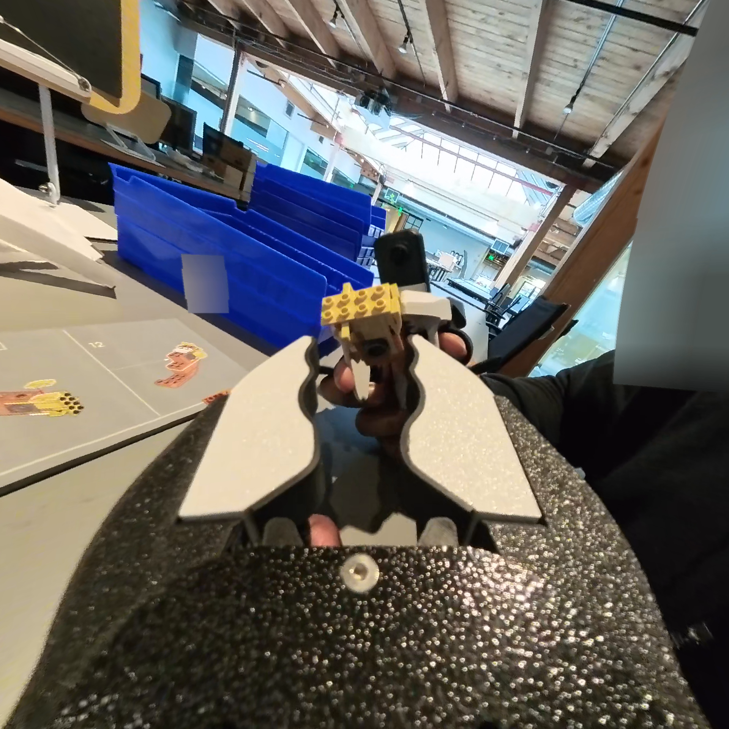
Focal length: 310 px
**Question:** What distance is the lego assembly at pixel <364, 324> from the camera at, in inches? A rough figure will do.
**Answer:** 5 inches.

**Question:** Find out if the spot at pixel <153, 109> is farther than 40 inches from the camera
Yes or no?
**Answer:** Yes.

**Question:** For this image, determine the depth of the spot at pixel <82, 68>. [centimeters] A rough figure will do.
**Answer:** 39 centimeters.

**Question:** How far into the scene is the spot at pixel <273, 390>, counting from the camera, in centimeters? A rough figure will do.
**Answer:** 9 centimeters.

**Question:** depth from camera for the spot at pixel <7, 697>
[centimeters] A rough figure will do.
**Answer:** 9 centimeters.

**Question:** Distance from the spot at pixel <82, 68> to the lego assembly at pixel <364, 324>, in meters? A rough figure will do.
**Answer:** 0.57 meters.

